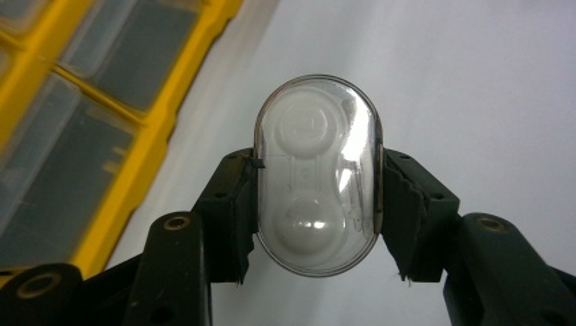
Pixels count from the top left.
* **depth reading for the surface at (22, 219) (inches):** 6.7
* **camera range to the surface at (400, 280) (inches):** 7.7
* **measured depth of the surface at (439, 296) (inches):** 7.4
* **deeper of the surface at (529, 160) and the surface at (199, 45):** surface at (199, 45)
